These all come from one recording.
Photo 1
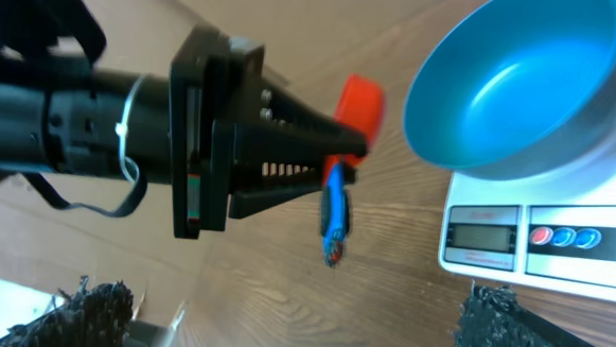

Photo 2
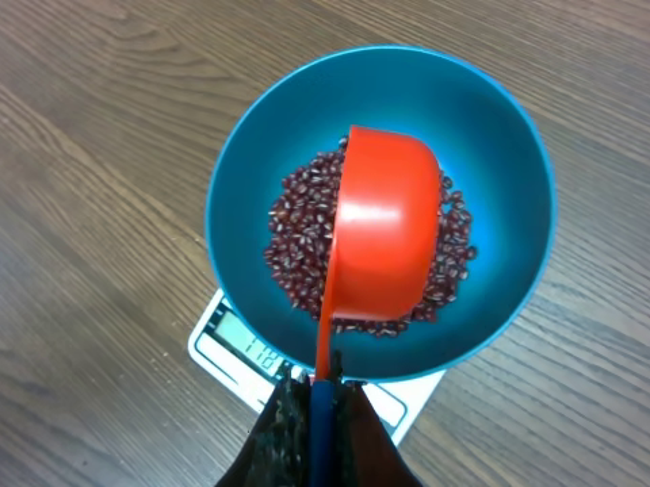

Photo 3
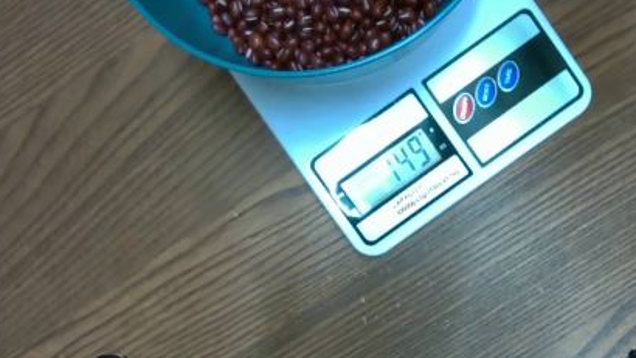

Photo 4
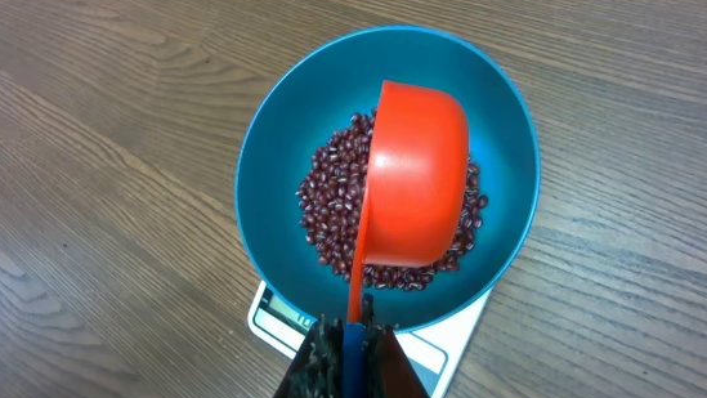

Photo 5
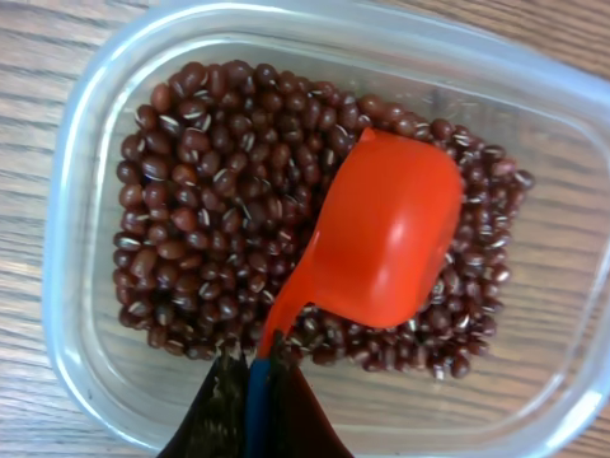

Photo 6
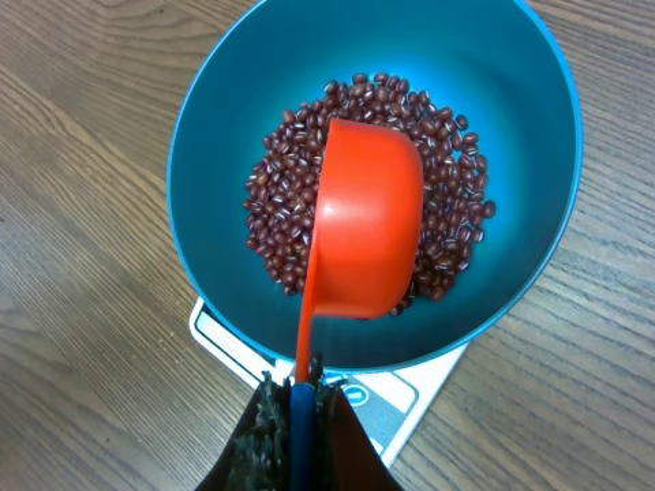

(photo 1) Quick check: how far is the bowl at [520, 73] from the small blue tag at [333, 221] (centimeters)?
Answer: 28.2 centimetres
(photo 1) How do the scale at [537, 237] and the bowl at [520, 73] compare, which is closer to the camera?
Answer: the scale
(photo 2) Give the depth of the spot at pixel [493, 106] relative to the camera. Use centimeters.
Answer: 21.4 centimetres
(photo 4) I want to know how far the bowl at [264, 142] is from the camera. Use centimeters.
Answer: 26.2 centimetres
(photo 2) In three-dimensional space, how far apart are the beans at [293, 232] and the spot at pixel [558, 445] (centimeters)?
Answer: 20.5 centimetres
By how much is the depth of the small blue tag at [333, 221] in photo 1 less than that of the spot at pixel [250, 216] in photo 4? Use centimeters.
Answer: 10.3 centimetres
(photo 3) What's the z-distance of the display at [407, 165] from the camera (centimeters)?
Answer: 26.4 centimetres
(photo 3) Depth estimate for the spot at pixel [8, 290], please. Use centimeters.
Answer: 31.8 centimetres
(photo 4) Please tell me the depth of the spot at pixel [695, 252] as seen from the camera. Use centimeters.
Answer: 25.0 centimetres
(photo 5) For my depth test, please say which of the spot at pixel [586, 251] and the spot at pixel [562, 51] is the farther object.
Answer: the spot at pixel [586, 251]
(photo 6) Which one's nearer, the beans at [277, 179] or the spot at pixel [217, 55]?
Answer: the spot at pixel [217, 55]
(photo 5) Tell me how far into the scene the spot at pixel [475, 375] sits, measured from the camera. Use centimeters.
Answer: 21.0 centimetres
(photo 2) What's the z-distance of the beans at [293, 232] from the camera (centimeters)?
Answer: 26.5 centimetres
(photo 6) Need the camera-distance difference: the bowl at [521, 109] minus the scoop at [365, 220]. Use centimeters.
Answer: 5.2 centimetres
